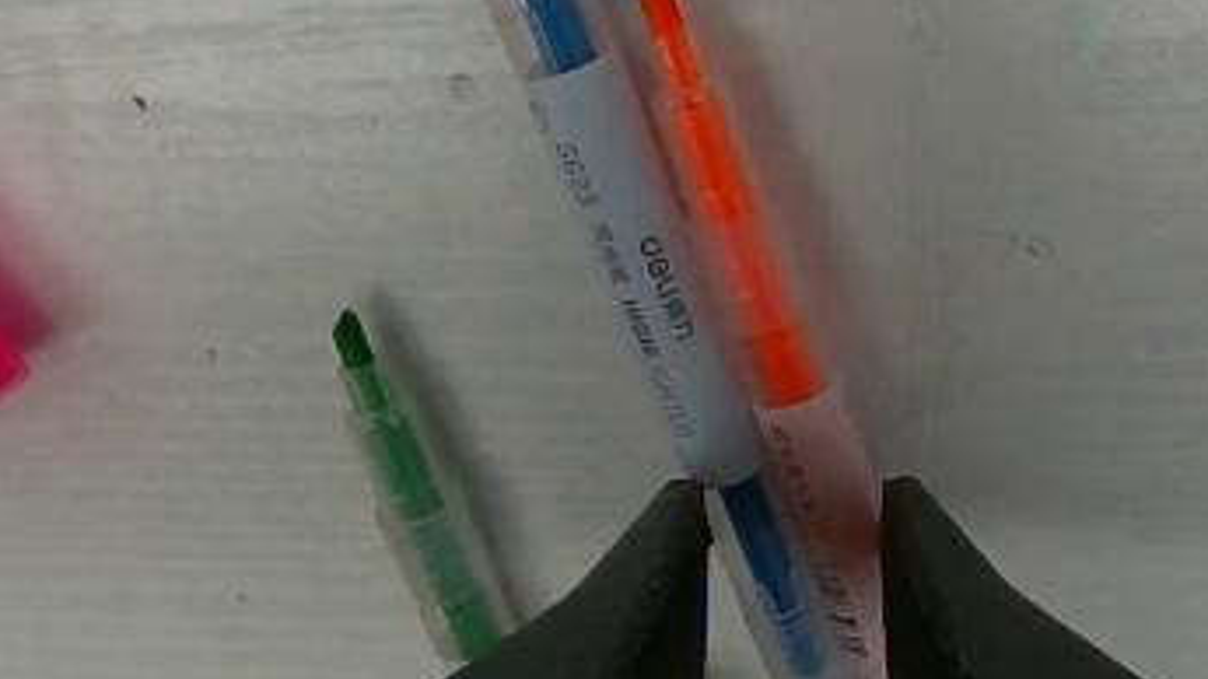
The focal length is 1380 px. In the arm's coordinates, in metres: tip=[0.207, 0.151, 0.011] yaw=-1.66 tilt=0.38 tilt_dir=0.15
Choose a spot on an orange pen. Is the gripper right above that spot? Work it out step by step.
Orange pen: at (824, 470)
Going straight down, the gripper lands at: (798, 470)
Gap right in the image ≈ 0.003 m
Gap up in the image ≈ -0.001 m
Image right, in the arm's axes = (cos(yaw), sin(yaw)) = (cos(-1.66), sin(-1.66)) = (-0.089, -0.996)
Image up, in the arm's axes = (-sin(yaw), cos(yaw)) = (0.996, -0.089)
Move = gap right * image right + gap up * image up = 0.003 * (-0.089, -0.996) + (-0.001) * (0.996, -0.089) = (-0.001, -0.003) m
New position = tip + move = (0.207, 0.151) + (-0.001, -0.003) = (0.206, 0.148) m
Distance to move = sqrt((-0.001)^2 + (-0.003)^2) = 0.003 m
Lined up (within 0.02 m)? 0.003 < 0.02, so yes
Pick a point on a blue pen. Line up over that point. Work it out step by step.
Blue pen: at (589, 120)
Going straight down, the gripper lands at: (798, 470)
Gap right in the image ≈ -0.020 m
Gap up in the image ≈ 0.041 m
Image right, in the arm's axes = (cos(yaw), sin(yaw)) = (cos(-1.66), sin(-1.66)) = (-0.089, -0.996)
Image up, in the arm's axes = (-sin(yaw), cos(yaw)) = (0.996, -0.089)
Move = gap right * image right + gap up * image up = -0.020 * (-0.089, -0.996) + 0.041 * (0.996, -0.089) = (0.043, 0.016) m
New position = tip + move = (0.207, 0.151) + (0.043, 0.016) = (0.250, 0.167) m
Distance to move = sqrt(0.043^2 + 0.016^2) = 0.046 m
Lined up before the move (within 0.02 m)? 0.046 >= 0.02, so no
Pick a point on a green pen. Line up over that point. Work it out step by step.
Green pen: at (435, 551)
Going straight down, the gripper lands at: (798, 470)
Gap right in the image ≈ -0.042 m
Gap up in the image ≈ -0.013 m
Image right, in the arm's axes = (cos(yaw), sin(yaw)) = (cos(-1.66), sin(-1.66)) = (-0.089, -0.996)
Image up, in the arm's axes = (-sin(yaw), cos(yaw)) = (0.996, -0.089)
Move = gap right * image right + gap up * image up = -0.042 * (-0.089, -0.996) + (-0.013) * (0.996, -0.089) = (-0.009, 0.043) m
New position = tip + move = (0.207, 0.151) + (-0.009, 0.043) = (0.198, 0.194) m
Distance to move = sqrt((-0.009)^2 + 0.043^2) = 0.044 m
Lined up before the move (within 0.02 m)? 0.044 >= 0.02, so no
